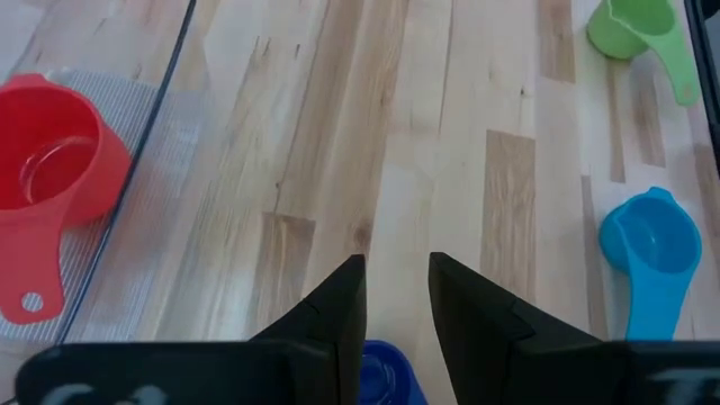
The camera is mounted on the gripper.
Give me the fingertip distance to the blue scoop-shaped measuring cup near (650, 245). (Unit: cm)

That's about 30.5 cm.

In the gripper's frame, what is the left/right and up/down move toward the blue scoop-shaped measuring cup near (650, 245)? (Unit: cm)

Go 23.3 cm to the right and 8.0 cm down.

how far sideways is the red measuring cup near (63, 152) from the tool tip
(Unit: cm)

About 23.3 cm to the left, I think.

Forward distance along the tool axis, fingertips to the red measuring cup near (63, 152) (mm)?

Approx. 168 mm.

